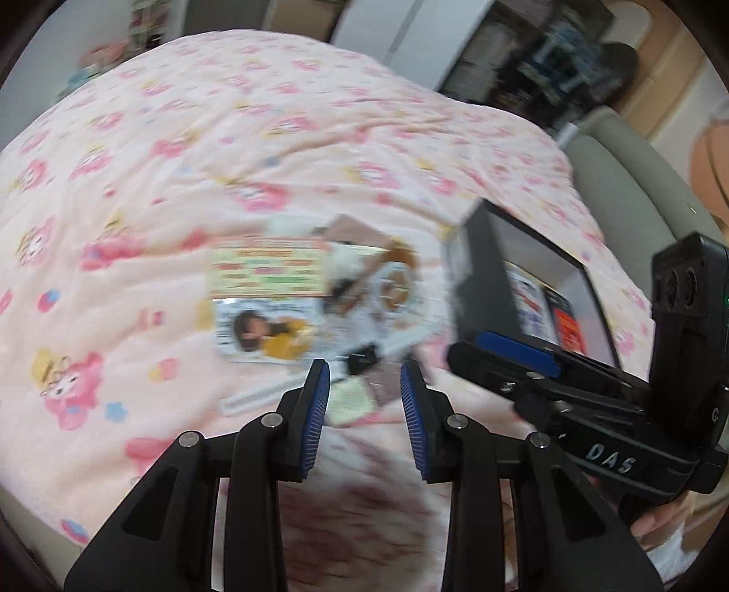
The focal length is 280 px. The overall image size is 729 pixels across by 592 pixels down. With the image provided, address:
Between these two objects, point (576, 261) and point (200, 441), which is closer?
point (200, 441)

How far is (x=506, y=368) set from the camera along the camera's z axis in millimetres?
108

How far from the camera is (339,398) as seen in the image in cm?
22.7

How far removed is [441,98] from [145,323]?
1.18m

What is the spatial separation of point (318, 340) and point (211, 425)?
11.8cm

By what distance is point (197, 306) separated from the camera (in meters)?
0.23

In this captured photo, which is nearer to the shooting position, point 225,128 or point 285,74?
point 225,128

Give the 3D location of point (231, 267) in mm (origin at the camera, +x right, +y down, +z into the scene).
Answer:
(-110, -26, 218)

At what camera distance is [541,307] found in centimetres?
38.0

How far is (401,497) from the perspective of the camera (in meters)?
0.19

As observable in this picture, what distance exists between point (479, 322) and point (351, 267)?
0.512ft

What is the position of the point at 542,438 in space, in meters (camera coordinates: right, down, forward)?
(0.054, 0.042, 0.063)

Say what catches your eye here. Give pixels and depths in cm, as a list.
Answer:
- bedspread (274,137): 38.5 cm
- tube (266,391): 21.2 cm
- box (483,292): 30.5 cm

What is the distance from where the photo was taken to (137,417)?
15.5 centimetres

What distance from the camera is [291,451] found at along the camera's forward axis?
0.07m

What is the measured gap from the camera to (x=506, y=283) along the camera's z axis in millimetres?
272

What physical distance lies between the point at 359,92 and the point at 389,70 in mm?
382

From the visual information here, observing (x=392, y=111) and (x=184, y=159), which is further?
(x=392, y=111)
